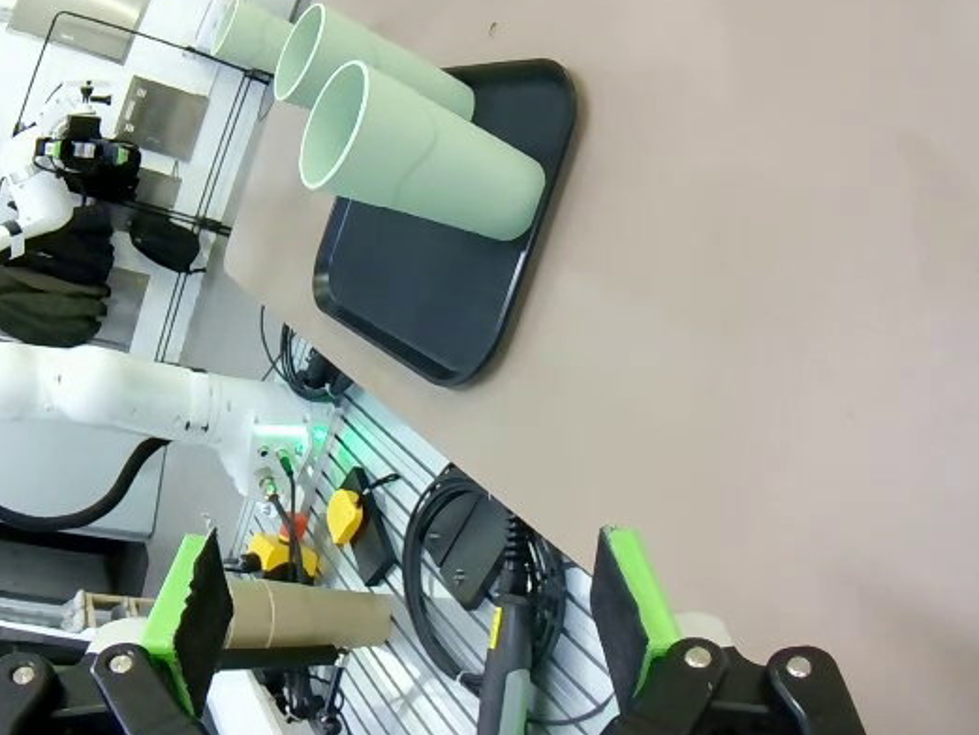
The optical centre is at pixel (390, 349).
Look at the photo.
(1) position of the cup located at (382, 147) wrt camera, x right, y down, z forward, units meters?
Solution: (-0.006, -0.123, 0.391)
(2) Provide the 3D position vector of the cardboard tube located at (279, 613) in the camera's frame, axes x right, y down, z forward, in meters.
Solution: (-0.121, 0.276, 0.690)
